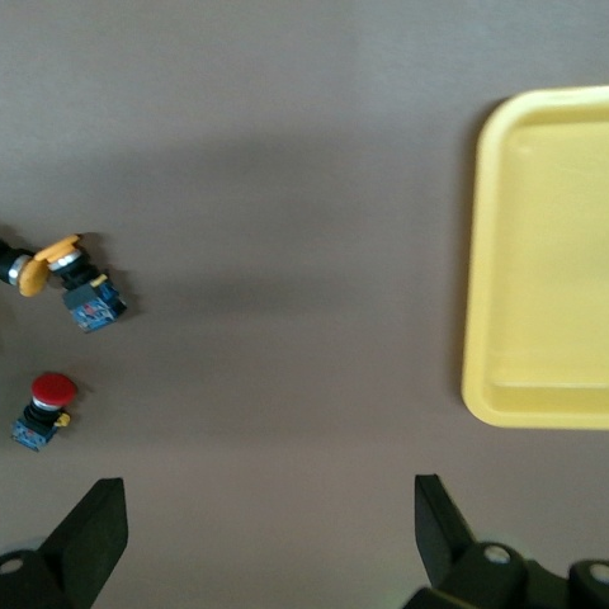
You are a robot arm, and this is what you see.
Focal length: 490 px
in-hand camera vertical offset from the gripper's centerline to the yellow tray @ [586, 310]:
3.0 cm up
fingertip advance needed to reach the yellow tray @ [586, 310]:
23.4 cm
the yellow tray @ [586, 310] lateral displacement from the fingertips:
24.3 cm to the right
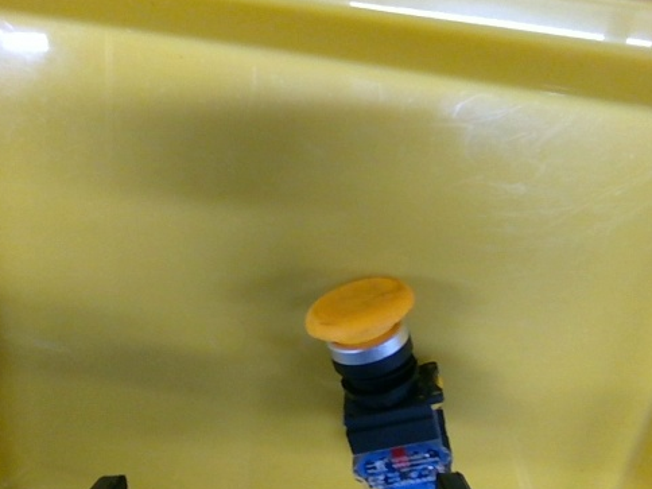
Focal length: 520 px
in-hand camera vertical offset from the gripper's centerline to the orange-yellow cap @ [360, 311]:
5.2 cm up
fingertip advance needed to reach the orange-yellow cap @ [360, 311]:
1.4 cm
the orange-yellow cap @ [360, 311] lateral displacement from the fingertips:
2.5 cm to the right
